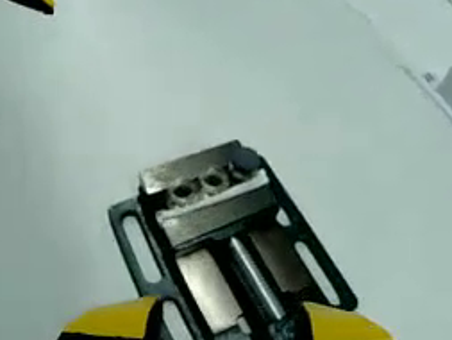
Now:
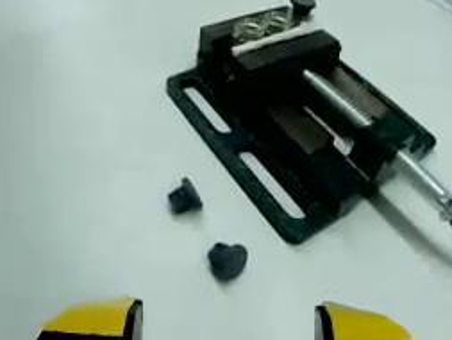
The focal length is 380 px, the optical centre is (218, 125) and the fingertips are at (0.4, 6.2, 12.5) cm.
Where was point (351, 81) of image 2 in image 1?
[282, 242]
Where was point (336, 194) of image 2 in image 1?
out of view
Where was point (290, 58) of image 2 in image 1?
[216, 229]
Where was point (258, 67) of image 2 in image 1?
[181, 241]
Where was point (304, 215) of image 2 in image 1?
out of view
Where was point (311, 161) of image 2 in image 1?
out of view
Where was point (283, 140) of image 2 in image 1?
[196, 311]
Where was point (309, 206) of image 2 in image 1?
out of view
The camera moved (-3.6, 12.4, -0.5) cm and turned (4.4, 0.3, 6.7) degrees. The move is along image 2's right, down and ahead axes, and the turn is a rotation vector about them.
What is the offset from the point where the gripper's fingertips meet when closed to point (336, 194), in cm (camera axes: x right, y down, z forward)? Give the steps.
Match in image 1: out of view, so can't triangulate
Depth by eye ≈ 18.5 cm
Right of the camera ≈ 6.0 cm
Down from the camera ≈ 3.5 cm
Offset = (right, down, depth) − fingertips = (6.0, 3.5, 18.5) − (0.4, 6.2, 12.5) = (5.6, -2.7, 6.0) cm
Between the fingers? no
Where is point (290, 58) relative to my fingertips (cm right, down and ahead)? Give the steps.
Match in image 1: (216, 229)
Lens distortion: small
Without the rotation = (216, 229) rotated by (-4.4, -0.3, -6.7) degrees = (228, 261)
Shift in y = 261 − 58 = 203 px
Pixels from centre = 261 − 125 = 136 px
Depth = (focal length × move down − pixels from centre × move ahead) / shift = (380 × 12.4 − 136 × (-0.5)) / 203 = (4712 − (-68)) / 203 = 4780 / 203 = 23.5 cm
Right of the camera = (x − centre x) × depth / focal length = (290 − 218) × 23.5 / 380 = 4.5 cm
Down from the camera = (y − centre y) × depth / focal length = (58 − 125) × 23.5 / 380 = -4.1 cm
Offset = (right, down, depth) − fingertips = (4.5, -4.1, 23.5) − (0.4, 6.2, 12.5) = (4.1, -10.3, 11.0) cm
Between the fingers? no
